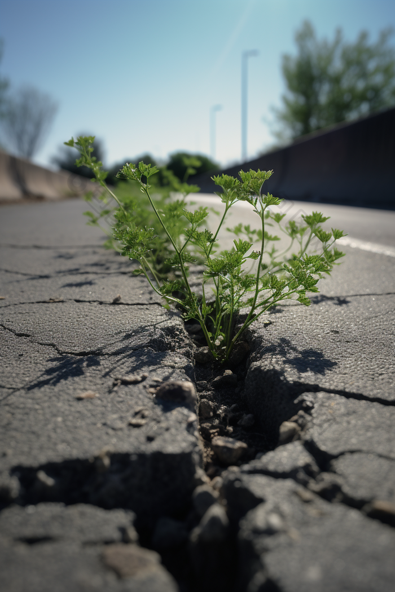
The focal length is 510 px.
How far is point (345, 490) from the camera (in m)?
0.340
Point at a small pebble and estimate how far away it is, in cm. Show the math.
Pixel: (178, 392)
Edges: (158, 388), (196, 397)
Size in the image = √((196 - 158)² + (397 - 388)²) = 39 px
Physical size ≈ 3.3 cm
Depth = focal length · physical size / size in the image = 510 · 3.3 / 39 = 43.2 cm
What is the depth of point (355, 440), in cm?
37.9
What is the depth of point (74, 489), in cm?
35.5
